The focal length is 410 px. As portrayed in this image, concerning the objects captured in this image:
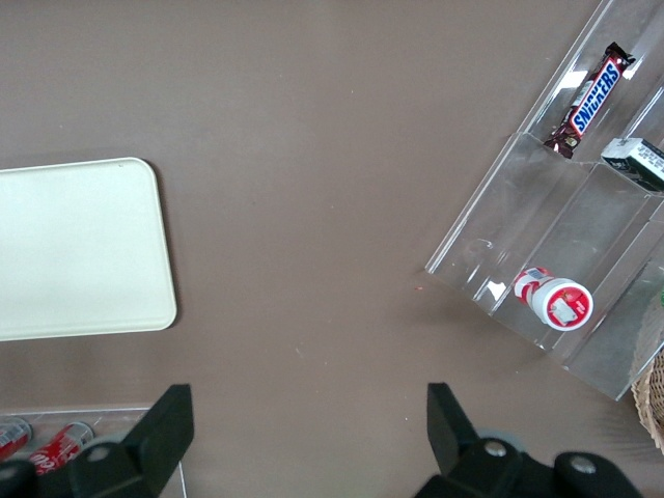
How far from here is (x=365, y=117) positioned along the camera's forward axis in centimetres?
56.8

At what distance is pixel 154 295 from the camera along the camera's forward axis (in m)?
0.626

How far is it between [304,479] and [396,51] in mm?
660

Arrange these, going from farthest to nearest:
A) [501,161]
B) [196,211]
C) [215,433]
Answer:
[215,433] → [196,211] → [501,161]

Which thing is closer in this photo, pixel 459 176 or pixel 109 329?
pixel 459 176

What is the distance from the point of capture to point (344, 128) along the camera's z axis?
0.571m

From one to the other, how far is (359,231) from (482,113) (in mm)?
232

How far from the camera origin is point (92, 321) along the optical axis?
2.097 ft

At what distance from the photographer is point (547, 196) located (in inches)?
22.30

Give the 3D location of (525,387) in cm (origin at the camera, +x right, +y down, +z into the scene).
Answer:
(28.0, 21.2, 61.9)

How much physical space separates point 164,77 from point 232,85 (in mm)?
97

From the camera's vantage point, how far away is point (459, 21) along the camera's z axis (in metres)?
0.541

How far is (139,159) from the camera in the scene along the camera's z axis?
1.948ft

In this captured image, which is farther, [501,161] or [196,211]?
[196,211]

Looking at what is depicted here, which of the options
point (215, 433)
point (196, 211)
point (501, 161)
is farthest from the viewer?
point (215, 433)

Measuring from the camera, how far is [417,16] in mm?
544

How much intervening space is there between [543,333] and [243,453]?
1.632 ft

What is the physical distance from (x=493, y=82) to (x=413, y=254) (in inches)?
10.02

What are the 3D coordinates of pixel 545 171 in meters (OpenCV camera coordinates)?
(0.279, -0.100, 0.559)

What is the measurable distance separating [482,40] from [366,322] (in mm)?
418

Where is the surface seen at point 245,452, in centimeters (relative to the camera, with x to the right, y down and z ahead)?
(-15.0, 33.3, 66.6)

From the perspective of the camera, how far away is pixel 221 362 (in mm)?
641
